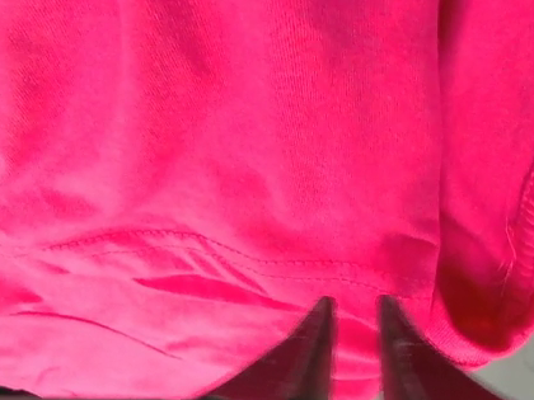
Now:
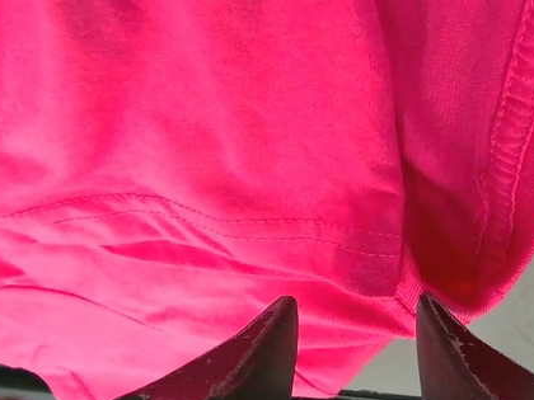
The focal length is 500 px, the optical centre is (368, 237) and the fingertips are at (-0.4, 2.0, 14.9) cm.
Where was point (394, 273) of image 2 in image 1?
[425, 316]
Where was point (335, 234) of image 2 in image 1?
[370, 277]
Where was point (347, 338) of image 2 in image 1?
[368, 371]
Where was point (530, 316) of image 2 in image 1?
out of view
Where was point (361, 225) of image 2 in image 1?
[397, 270]
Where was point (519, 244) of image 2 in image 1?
out of view
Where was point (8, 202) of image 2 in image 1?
[50, 236]
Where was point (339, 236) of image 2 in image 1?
[374, 279]
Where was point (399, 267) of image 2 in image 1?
[431, 310]
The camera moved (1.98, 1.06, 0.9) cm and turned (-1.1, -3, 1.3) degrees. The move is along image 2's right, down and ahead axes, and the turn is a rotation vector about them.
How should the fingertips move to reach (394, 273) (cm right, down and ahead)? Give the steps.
Same point in image 1: (425, 316)
Lens distortion: small
Corrected for the turn = (425, 316) rotated by (1.1, 3, -1.3) degrees = (453, 305)
Disparity in x = 453 - 394 = 59 px
Pixels from centre = 453 - 368 = 85 px
Depth = (focal length * move right - pixels from centre * move ahead) / disparity = (500 * 1.98 - 85 * 0.9) / 59 = (990 - 76.5) / 59 = 913.5 / 59 = 15.5 cm
Right of the camera = (x - centre x) * depth / focal length = (394 - 368) * 15.5 / 500 = 0.8 cm
Down from the camera = (y - centre y) * depth / focal length = (273 - 237) * 15.5 / 500 = 1.1 cm
Offset = (right, down, depth) - fingertips = (0.8, 1.1, 15.5) - (-0.4, 2.0, 14.9) = (1.2, -0.9, 0.6) cm
Between the fingers? maybe
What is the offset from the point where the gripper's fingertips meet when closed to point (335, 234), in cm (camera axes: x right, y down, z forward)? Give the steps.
Same point in image 1: (370, 277)
Lens distortion: small
Corrected for the turn = (370, 277) rotated by (1.1, 3, -1.3) degrees = (397, 267)
Disparity in x = 397 - 335 = 62 px
Pixels from centre = 397 - 368 = 29 px
Depth = (focal length * move right - pixels from centre * move ahead) / disparity = (500 * 1.98 - 29 * 0.9) / 62 = (990 - 26.1) / 62 = 963.9 / 62 = 15.5 cm
Right of the camera = (x - centre x) * depth / focal length = (335 - 368) * 15.5 / 500 = -1.0 cm
Down from the camera = (y - centre y) * depth / focal length = (234 - 237) * 15.5 / 500 = -0.1 cm
Offset = (right, down, depth) - fingertips = (-1.0, -0.1, 15.5) - (-0.4, 2.0, 14.9) = (-0.6, -2.1, 0.6) cm
Between the fingers? no
